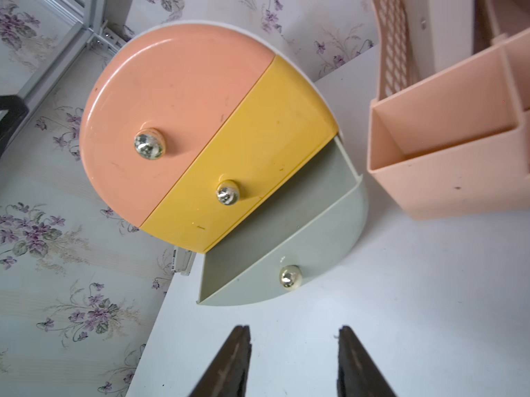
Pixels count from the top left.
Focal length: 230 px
> gripper to the peach file rack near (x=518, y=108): go left or go right?
right
> vertical offset of the peach file rack from the tool axis in the gripper frame (cm)? Digits only. Positive means down.
-7.6
> Along the gripper's pointing direction, would the peach file rack lie beyond a 5.3 cm advance? (Y/N)
Y
